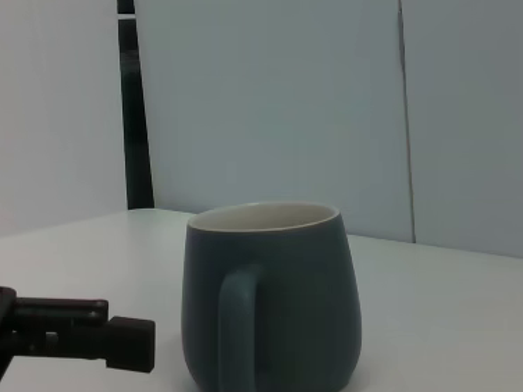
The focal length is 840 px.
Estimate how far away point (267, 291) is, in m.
0.39
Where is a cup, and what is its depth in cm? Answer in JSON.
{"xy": [270, 291], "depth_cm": 38.9}
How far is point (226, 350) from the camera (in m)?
0.38
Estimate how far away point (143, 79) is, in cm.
98.7
